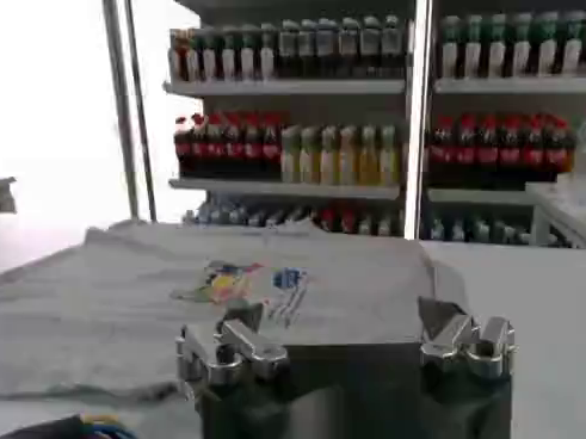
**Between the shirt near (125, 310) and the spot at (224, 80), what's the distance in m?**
1.11 metres.

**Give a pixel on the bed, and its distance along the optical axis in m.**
No bed visible.

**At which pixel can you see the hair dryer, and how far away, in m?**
Not found.

